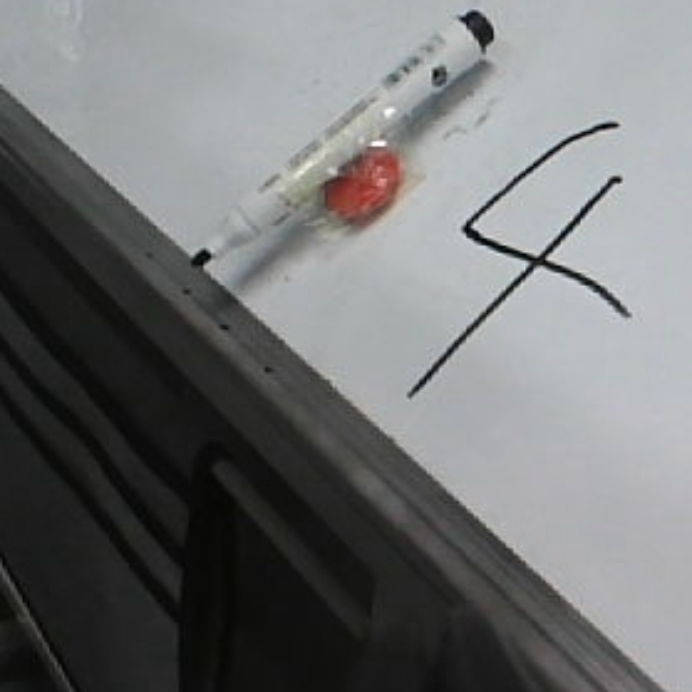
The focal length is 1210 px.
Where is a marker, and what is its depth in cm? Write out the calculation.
Location: (457, 45)
Endpoints: (194, 264), (487, 23)
Apparent size = sqrt((487 - 194)^2 + (264 - 23)^2) = 379 px
True size ≈ 13.0 cm
Depth = focal length * true size / apparent size = 1210 * 13.0 / 379 = 41.5 cm
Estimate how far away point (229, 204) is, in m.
0.464
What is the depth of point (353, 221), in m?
0.424
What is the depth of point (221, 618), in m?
0.562
